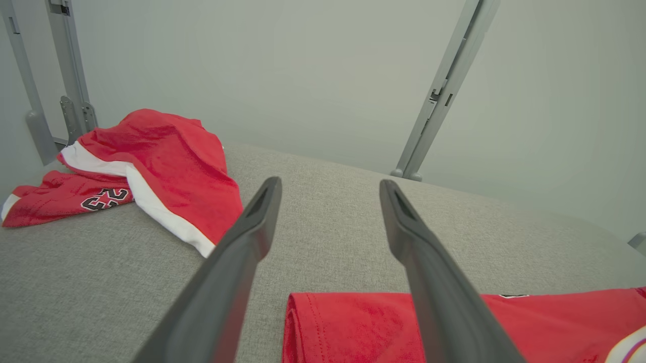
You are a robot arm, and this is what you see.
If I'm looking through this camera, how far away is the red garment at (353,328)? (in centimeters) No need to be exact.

18 cm

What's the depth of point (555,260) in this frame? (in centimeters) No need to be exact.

33 cm

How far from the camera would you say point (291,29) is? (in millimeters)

592 mm

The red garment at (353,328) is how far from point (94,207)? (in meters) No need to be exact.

0.27 m

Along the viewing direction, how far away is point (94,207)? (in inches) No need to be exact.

9 in

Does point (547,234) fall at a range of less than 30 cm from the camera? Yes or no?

no

